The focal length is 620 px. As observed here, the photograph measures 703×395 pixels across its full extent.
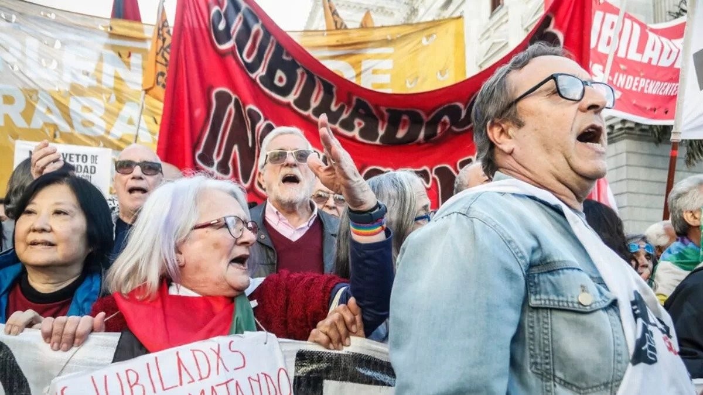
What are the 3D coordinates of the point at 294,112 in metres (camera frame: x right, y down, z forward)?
(-0.41, -0.62, 4.45)

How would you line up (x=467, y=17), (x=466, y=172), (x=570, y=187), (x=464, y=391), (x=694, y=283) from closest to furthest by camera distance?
(x=464, y=391), (x=570, y=187), (x=694, y=283), (x=466, y=172), (x=467, y=17)

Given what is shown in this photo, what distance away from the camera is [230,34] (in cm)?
440

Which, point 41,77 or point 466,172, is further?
point 41,77

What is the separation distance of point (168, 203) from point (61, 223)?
0.54 meters

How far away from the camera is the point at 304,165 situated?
3.37 metres

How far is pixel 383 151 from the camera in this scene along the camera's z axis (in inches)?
182

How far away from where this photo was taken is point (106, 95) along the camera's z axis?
575cm

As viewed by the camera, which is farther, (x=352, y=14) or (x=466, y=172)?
(x=352, y=14)

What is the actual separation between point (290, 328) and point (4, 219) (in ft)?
8.39

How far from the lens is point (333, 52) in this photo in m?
5.11

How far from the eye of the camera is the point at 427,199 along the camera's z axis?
2865mm

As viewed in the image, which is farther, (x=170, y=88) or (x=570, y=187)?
(x=170, y=88)

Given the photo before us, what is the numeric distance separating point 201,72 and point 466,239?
135 inches

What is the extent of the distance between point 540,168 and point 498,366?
0.59 meters

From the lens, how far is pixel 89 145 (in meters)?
5.80

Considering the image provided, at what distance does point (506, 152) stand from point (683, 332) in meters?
1.13

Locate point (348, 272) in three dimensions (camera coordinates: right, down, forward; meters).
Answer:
(-0.01, 0.30, 2.44)

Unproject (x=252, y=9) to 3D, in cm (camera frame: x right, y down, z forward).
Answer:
(-71, -135, 443)

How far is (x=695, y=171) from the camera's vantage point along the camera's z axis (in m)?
14.9

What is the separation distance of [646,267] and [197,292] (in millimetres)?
3341

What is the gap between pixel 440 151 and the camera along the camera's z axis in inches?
182

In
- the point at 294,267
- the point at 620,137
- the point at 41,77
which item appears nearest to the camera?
the point at 294,267
